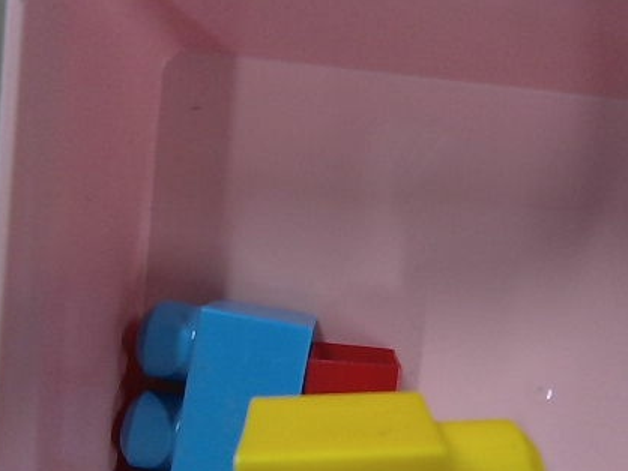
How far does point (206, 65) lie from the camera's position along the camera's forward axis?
25.9cm

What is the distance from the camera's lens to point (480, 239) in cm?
25.9

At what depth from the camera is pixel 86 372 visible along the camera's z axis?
0.220m

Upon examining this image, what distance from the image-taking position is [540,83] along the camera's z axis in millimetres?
249

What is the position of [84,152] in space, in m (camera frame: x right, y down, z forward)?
(-0.066, -0.024, 0.205)

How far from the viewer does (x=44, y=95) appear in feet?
0.590

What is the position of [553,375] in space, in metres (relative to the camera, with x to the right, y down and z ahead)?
(0.091, 0.053, 0.258)

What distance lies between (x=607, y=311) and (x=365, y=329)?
9.2 cm

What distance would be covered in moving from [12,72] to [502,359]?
18.9cm

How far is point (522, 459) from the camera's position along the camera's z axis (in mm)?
140

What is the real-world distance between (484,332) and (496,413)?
32mm

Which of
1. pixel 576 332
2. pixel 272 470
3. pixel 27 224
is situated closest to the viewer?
pixel 272 470

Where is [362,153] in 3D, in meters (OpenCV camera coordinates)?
(0.018, -0.030, 0.259)

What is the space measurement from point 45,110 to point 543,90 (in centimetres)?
17.2

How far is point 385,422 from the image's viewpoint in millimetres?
137

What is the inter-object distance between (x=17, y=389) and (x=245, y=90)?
0.434 feet

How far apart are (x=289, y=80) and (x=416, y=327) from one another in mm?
103

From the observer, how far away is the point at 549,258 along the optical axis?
0.848 feet

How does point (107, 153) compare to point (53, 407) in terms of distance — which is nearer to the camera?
point (53, 407)

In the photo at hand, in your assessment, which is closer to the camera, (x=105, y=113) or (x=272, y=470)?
(x=272, y=470)

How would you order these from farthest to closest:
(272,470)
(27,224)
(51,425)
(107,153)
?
(107,153) → (51,425) → (27,224) → (272,470)

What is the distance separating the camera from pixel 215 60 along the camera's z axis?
259mm

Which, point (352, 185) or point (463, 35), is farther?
point (352, 185)
